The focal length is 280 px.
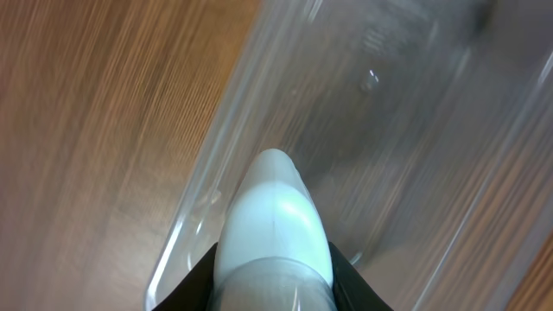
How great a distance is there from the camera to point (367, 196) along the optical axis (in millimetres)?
208

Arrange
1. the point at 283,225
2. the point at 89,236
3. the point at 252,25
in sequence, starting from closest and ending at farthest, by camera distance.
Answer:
the point at 283,225, the point at 252,25, the point at 89,236

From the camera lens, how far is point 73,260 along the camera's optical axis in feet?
0.73

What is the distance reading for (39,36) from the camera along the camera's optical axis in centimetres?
20.6

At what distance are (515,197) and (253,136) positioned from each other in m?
0.20

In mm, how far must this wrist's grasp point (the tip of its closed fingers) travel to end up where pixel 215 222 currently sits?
129

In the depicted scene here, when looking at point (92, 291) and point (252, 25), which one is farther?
point (92, 291)

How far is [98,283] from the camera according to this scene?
225 millimetres

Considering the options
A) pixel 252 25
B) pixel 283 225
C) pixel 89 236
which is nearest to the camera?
pixel 283 225

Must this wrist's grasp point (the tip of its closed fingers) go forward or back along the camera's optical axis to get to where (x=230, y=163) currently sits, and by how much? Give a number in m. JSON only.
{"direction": "forward", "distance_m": 0.114}

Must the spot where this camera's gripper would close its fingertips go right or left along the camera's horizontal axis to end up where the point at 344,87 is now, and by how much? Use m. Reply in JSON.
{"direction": "right", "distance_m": 0.049}

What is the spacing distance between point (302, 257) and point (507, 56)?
0.22 m

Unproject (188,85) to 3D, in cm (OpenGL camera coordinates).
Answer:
(-6.5, 5.2, -20.5)

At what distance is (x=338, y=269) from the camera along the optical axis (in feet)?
0.24

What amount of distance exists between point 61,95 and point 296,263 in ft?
0.75

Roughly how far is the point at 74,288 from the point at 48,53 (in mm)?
186

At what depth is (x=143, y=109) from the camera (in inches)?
8.19

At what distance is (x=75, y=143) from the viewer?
213 millimetres

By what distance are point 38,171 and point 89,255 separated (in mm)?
77

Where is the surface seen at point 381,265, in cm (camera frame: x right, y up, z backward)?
(7.9, -8.4, -21.3)

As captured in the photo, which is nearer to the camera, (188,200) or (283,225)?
(283,225)

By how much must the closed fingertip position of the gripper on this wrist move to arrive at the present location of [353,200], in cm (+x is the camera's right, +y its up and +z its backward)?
(5.8, 0.0, -11.3)

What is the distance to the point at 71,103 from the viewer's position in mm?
210

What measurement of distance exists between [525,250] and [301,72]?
8.38 inches

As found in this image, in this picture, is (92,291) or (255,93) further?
(92,291)

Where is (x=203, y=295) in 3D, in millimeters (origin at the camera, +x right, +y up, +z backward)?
(-17, -32, -63)

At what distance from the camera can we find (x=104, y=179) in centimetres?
21.5
